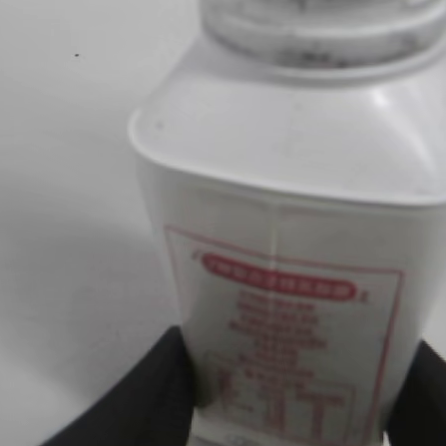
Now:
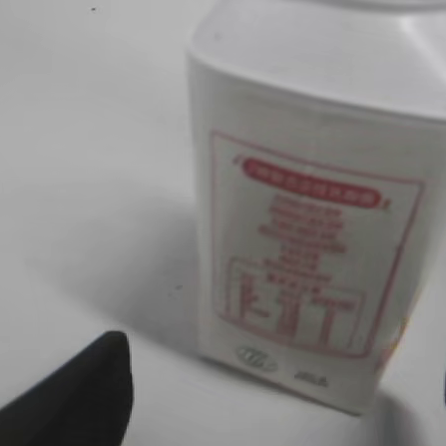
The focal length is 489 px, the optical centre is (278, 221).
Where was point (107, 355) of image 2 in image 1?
on the gripper
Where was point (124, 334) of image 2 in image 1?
on the gripper
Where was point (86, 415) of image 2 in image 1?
on the gripper
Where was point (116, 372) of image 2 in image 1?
on the gripper
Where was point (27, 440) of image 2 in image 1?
on the gripper
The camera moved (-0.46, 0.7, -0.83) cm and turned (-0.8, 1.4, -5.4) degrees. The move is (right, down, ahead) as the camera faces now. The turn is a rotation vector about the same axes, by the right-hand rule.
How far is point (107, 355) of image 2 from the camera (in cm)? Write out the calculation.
In image 1: it moves with the camera, so can't triangulate
Depth by eye: about 10.4 cm
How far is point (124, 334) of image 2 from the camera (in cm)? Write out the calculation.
In image 1: it moves with the camera, so can't triangulate
Depth by eye: about 11.6 cm
